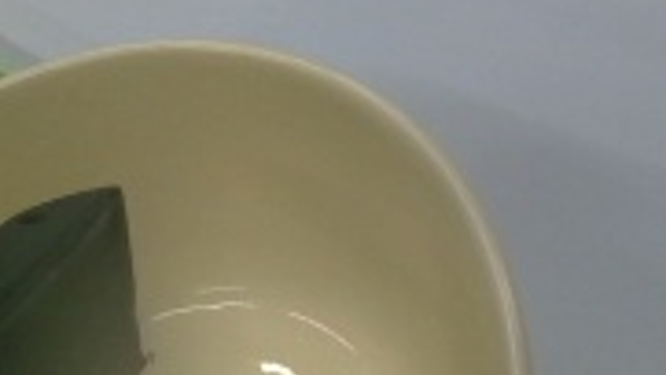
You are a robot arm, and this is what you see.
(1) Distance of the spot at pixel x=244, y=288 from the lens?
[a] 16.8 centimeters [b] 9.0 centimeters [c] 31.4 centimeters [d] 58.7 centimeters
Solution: a
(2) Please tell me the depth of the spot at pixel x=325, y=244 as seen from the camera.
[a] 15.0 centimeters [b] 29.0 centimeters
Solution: a
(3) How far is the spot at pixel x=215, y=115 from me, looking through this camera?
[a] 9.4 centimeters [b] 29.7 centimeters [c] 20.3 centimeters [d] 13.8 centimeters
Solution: d
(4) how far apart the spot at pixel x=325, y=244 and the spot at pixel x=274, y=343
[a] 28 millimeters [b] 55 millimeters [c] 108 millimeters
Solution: a
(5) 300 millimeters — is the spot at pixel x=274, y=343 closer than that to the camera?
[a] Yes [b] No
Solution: a
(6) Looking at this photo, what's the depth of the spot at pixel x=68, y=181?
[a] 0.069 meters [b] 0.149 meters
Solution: b
